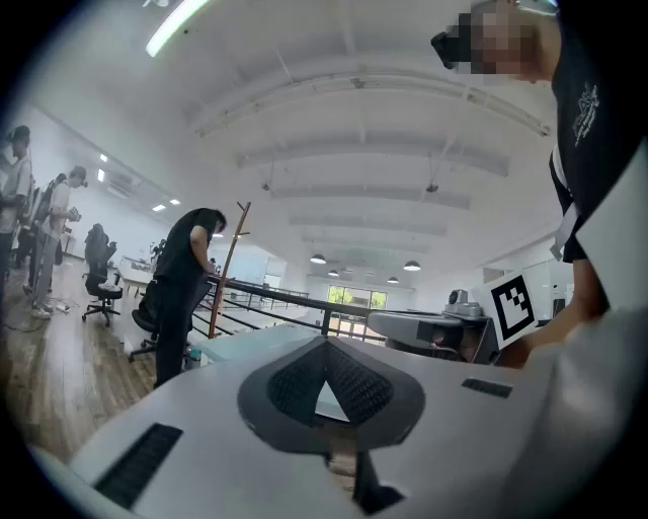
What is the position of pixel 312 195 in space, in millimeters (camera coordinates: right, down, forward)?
(-319, -1740, 3971)

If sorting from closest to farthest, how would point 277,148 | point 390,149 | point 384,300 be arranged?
point 390,149, point 277,148, point 384,300

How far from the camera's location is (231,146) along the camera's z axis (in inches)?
98.61

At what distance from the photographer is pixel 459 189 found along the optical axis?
8.541 feet

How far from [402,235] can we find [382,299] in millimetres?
2847

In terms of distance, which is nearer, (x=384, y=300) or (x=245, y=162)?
(x=245, y=162)

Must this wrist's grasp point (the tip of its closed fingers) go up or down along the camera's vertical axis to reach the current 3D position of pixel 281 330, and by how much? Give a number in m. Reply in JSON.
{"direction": "down", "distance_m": 0.543}

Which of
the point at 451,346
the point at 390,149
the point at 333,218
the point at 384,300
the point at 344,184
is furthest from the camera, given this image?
the point at 384,300

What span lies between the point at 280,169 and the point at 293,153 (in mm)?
687

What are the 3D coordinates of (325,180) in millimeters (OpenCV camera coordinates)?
(35, -1924, 3523)

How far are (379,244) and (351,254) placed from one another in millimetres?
1352

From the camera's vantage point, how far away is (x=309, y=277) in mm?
6945

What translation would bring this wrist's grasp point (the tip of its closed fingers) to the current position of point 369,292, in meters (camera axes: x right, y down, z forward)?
(1.947, 1.399, 6.326)

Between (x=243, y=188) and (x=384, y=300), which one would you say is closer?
(x=243, y=188)

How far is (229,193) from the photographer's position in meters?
3.675

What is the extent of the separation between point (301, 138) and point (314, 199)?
6.368 feet

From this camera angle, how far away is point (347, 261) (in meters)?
6.669

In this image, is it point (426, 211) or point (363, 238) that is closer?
point (426, 211)

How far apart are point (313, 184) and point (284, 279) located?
12.686 feet

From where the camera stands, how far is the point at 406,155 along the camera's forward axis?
7.266ft

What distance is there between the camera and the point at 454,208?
10.271 ft

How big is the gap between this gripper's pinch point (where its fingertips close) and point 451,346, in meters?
0.121

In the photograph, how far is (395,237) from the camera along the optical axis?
5.100 metres

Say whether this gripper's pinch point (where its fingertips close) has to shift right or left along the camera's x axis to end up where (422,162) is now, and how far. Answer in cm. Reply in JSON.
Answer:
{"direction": "right", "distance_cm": 188.8}

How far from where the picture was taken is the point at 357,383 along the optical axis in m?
0.071

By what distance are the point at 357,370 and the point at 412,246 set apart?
614.4 centimetres

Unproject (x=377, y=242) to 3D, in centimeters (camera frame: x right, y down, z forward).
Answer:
(202.0, -62.3, 563.7)
